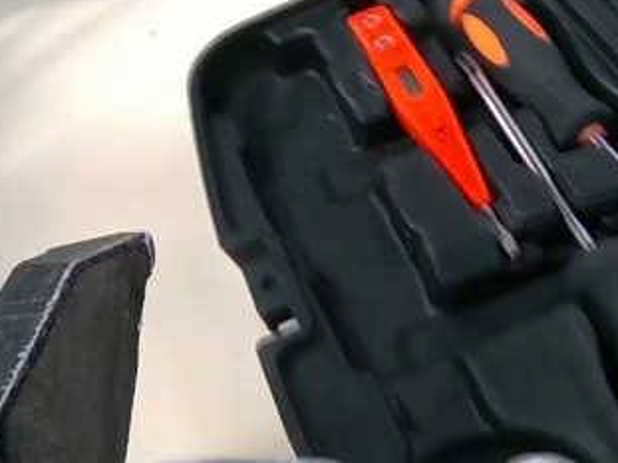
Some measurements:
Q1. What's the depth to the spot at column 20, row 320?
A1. The spot at column 20, row 320 is at a depth of 0.07 metres.

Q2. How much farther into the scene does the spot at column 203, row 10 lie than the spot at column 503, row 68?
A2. Behind the spot at column 503, row 68, at a greater camera distance, sits the spot at column 203, row 10, by 0.10 metres.

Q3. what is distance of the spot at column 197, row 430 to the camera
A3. The camera is separated from the spot at column 197, row 430 by 0.23 metres.

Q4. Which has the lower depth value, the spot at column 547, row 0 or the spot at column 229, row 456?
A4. In the depth comparison of the spot at column 547, row 0 and the spot at column 229, row 456, the closer one is the spot at column 229, row 456.

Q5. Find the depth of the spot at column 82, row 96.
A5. Relative to the camera, the spot at column 82, row 96 sits at a depth of 0.34 metres.

